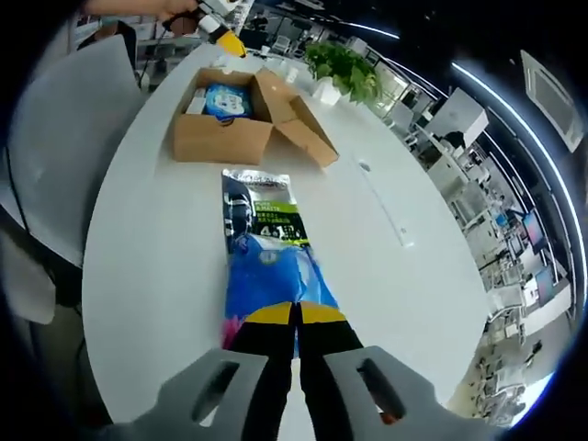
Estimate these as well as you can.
Measure the surface at (149, 306) to the table @ (156, 239), straight line. Use millimeters. Tell me briefly.
Close to 84 millimeters.
Which one is more distant from the lens: the surface at (437, 118) or the box @ (225, 124)? Tell me briefly.
I'd go with the surface at (437, 118).
closest to cam between the surface at (253, 203) and the surface at (281, 304)? Tell me briefly.
Looks like the surface at (281, 304).
What's the camera's distance to the surface at (218, 131), in millimeters? Tell me briefly.
Estimated at 253 millimeters.
